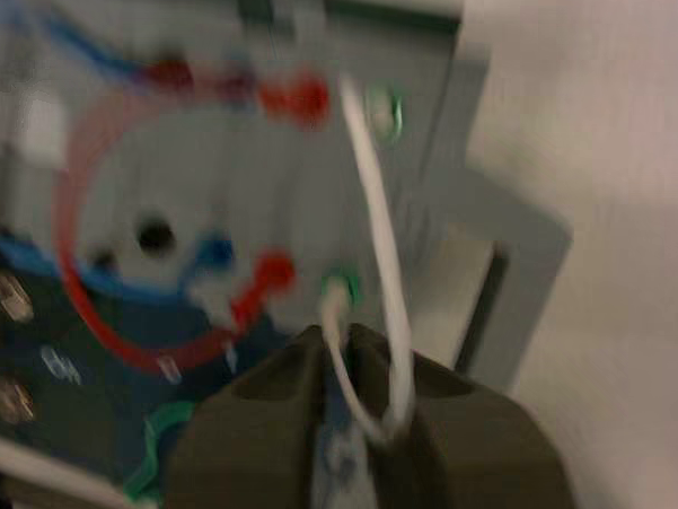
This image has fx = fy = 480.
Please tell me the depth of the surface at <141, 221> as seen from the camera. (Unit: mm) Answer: About 169 mm
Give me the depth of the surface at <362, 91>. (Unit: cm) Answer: About 14.1 cm
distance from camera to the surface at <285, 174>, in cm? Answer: About 15.3 cm
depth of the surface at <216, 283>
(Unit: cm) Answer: About 17.1 cm
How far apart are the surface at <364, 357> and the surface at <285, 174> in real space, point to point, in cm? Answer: About 6.6 cm
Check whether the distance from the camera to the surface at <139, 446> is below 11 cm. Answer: No
